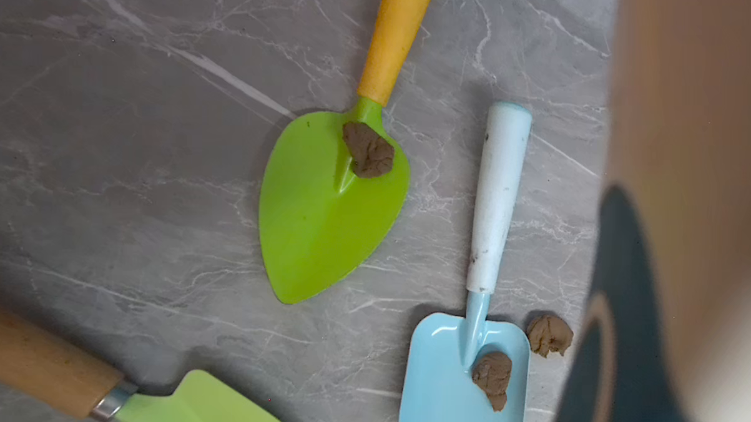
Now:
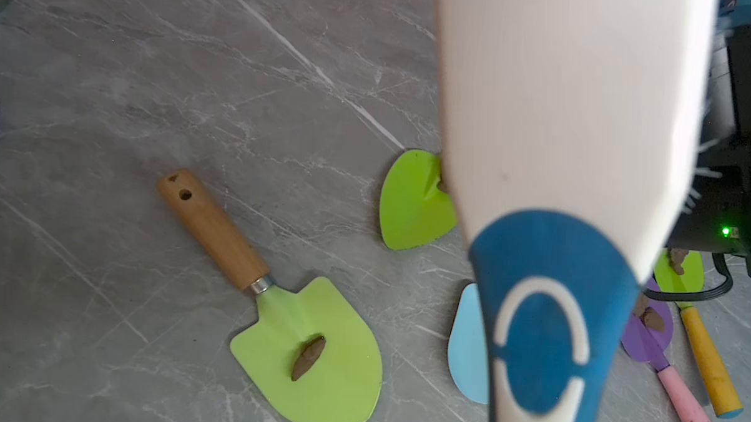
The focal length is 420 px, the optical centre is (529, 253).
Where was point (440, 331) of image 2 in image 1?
[391, 389]
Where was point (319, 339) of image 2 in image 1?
out of view
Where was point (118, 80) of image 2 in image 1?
out of view
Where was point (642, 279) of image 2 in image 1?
moved
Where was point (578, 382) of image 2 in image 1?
moved
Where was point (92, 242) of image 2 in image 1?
out of view
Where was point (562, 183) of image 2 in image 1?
moved
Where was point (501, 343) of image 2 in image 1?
moved
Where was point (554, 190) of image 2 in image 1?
moved
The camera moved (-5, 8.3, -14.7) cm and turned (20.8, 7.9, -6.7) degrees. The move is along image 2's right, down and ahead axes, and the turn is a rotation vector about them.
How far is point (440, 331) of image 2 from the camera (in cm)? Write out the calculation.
Match in image 1: (391, 389)
Lens distortion: small, but non-square pixels can throw off triangulation
Depth ≈ 33.6 cm
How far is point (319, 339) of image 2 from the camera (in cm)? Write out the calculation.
Match in image 1: out of view, so can't triangulate
Depth ≈ 29.1 cm
